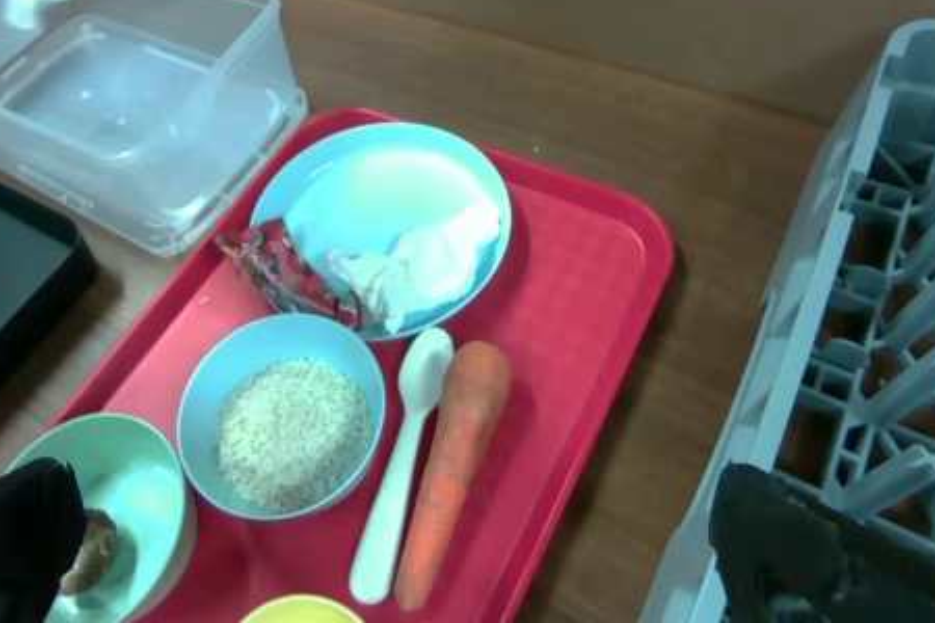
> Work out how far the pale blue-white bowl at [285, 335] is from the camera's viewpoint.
around 16.1 inches
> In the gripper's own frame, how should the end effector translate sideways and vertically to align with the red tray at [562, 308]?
right 4.2 inches; down 5.6 inches
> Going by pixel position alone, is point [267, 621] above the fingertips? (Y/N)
N
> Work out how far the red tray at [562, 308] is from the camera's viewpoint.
around 17.0 inches
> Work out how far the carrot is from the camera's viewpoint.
around 14.6 inches
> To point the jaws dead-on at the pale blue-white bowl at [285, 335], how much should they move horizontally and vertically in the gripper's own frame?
left 2.6 inches; down 5.8 inches
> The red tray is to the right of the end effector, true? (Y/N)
Y
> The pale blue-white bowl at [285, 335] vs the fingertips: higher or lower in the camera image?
higher
